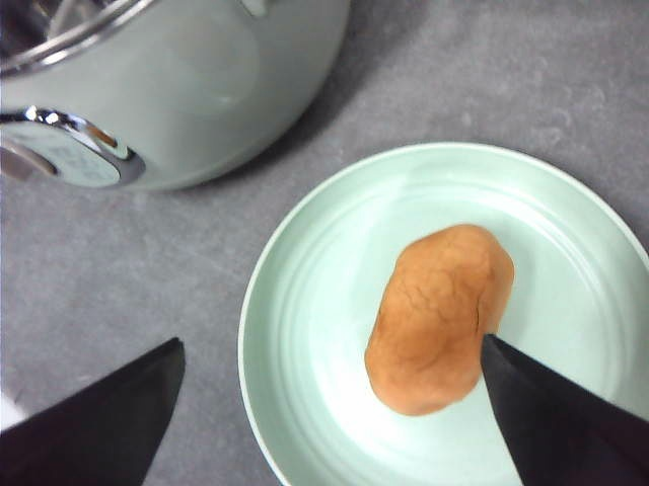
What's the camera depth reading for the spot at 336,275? Approximately 26.2 cm
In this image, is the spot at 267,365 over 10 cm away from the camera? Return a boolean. True
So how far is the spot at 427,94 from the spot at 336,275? Approximately 12.7 cm
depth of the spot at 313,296 Approximately 26.2 cm
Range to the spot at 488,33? Approximately 28.6 cm
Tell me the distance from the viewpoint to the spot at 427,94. Approximately 28.6 cm
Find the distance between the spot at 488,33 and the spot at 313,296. Approximately 19.5 cm
